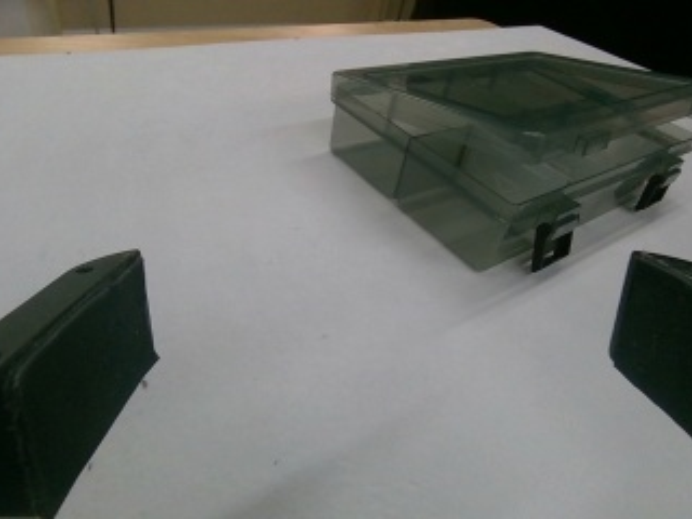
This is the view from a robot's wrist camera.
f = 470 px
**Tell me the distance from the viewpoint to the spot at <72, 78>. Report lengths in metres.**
0.311m

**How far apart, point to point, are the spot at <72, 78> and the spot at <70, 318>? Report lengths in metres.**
0.316m

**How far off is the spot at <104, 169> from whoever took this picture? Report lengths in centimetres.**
24.0cm

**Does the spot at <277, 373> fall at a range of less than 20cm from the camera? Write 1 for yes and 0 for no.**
1

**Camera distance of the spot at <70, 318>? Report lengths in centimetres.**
6.4cm

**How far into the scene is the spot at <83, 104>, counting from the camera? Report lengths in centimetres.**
28.6cm

